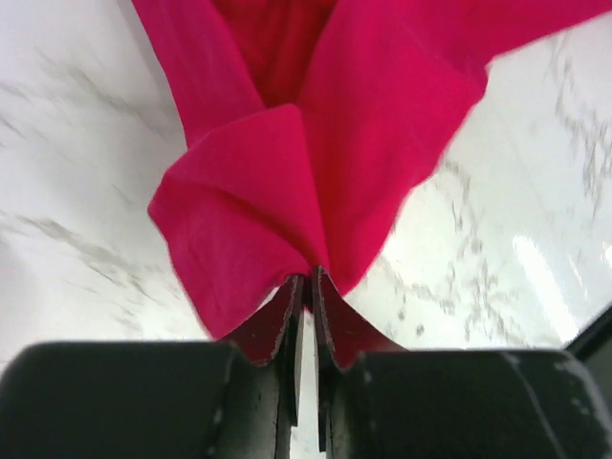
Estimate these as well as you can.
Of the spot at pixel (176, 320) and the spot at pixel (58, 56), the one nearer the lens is the spot at pixel (58, 56).
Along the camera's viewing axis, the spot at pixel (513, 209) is 34.8 centimeters out.
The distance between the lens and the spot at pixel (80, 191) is 24.8 centimeters.
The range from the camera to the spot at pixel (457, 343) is 35.7 centimeters.
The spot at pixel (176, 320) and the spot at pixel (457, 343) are 25.7 centimeters apart.
